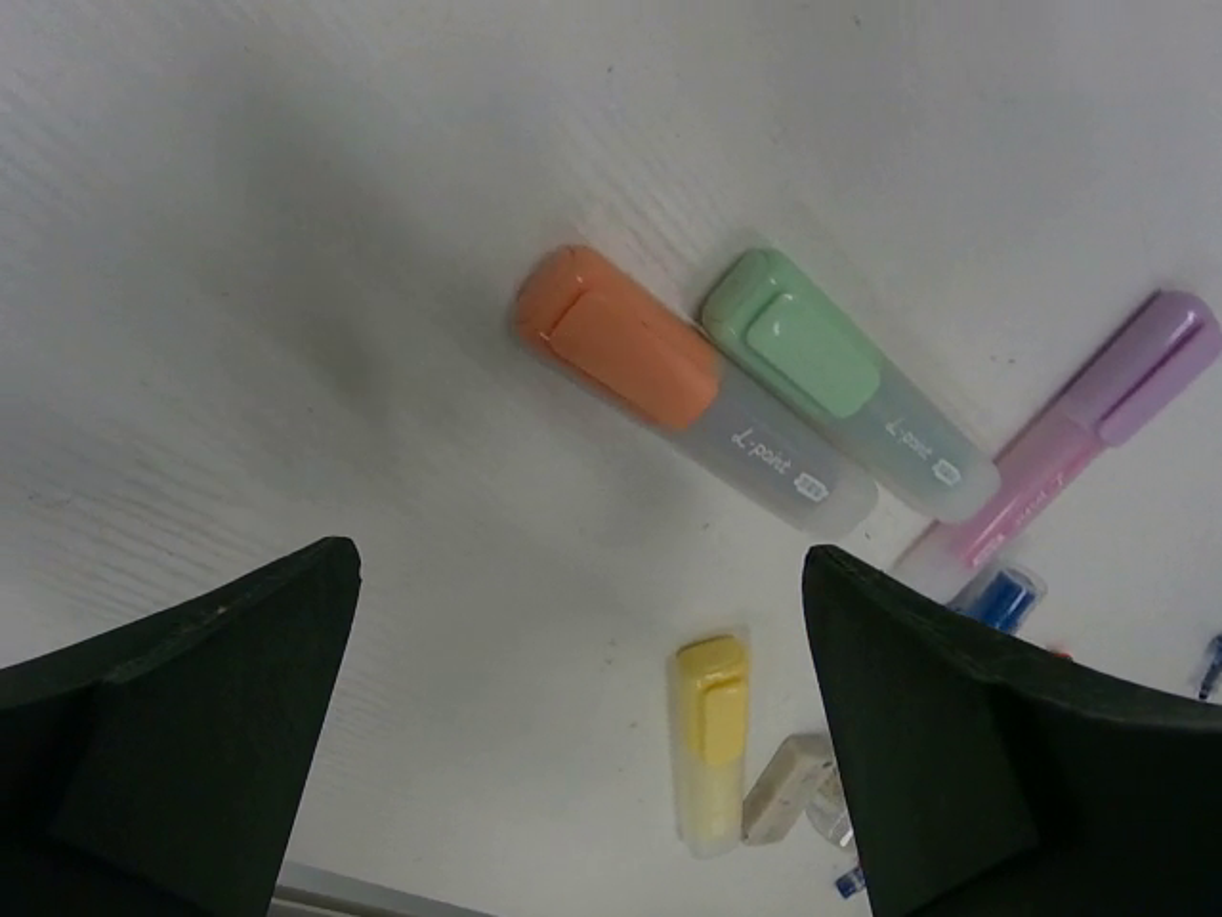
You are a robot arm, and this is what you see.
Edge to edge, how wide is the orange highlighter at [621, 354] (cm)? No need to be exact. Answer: 2
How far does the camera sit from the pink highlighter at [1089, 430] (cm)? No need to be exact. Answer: 22
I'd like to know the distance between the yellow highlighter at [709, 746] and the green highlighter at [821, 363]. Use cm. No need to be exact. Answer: 13
